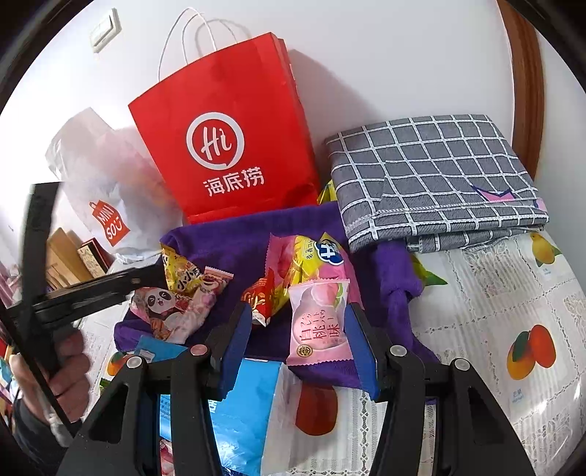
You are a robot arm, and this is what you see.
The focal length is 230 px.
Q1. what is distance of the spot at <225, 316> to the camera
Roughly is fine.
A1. Maybe 0.24 meters.

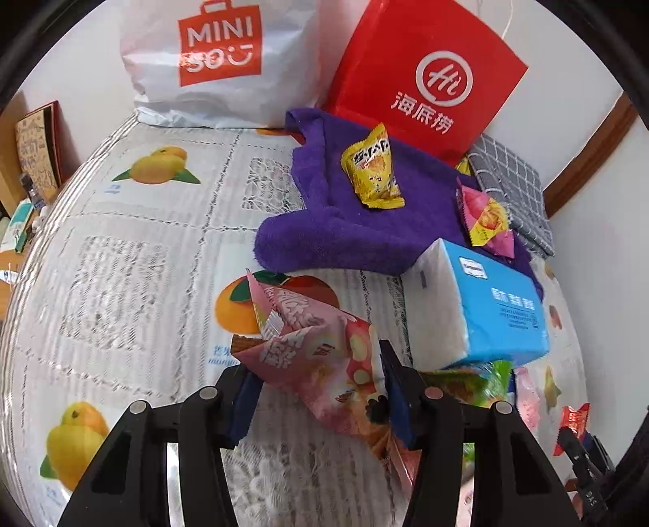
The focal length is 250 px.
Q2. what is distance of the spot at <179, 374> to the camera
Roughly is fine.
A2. Maybe 0.12 meters.

